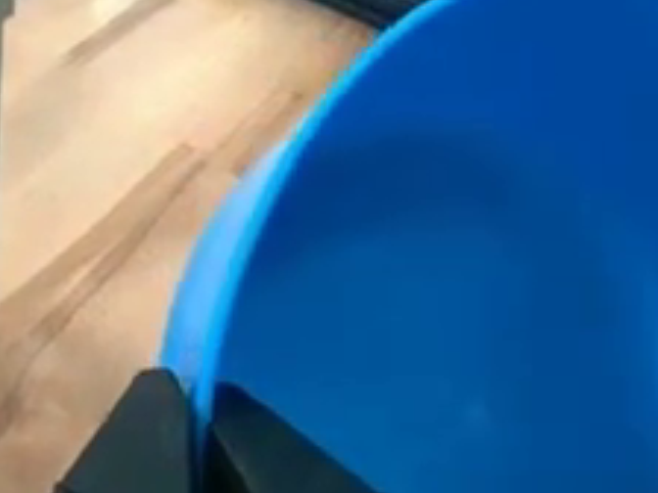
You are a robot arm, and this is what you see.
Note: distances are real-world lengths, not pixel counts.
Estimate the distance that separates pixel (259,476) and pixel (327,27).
around 443 mm
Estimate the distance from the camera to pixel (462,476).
around 162 mm
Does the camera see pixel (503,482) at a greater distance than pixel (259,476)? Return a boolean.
true
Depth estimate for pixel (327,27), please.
around 503 mm
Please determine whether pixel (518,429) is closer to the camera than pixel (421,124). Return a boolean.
false
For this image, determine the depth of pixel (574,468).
around 169 mm
